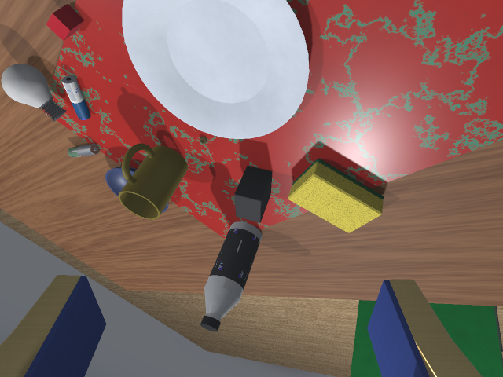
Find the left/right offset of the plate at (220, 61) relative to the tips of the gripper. 3.4 cm left
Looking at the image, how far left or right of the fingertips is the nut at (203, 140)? 7.0 cm left
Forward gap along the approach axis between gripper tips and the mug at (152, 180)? 33.1 cm
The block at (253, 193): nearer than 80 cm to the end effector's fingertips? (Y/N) Y
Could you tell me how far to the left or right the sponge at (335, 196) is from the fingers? 11.0 cm right
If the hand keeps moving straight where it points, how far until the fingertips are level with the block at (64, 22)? 33.8 cm
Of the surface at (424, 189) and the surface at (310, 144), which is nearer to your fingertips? The surface at (310, 144)
